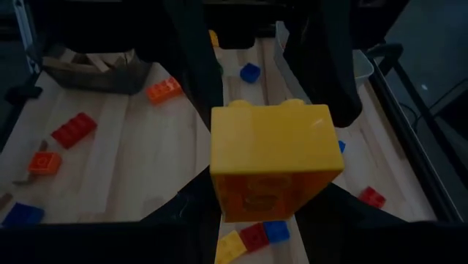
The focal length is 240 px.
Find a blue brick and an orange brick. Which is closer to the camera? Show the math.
Blue brick: pixel (276, 231), depth: about 34.0 cm
Orange brick: pixel (44, 165), depth: about 37.5 cm
Depths: 34.0 < 37.5
Answer: blue brick
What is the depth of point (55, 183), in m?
0.381
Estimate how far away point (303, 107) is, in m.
0.062
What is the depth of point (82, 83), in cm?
47.0
